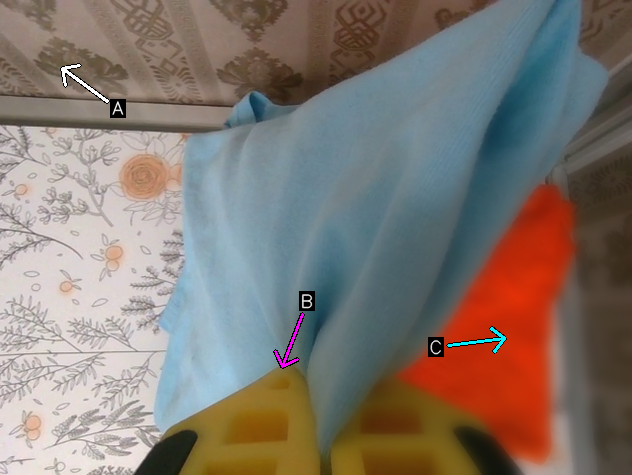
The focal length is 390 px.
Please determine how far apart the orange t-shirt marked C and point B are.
Best guess: 24.6 cm.

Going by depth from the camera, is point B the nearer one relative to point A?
Yes

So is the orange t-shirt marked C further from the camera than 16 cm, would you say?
Yes

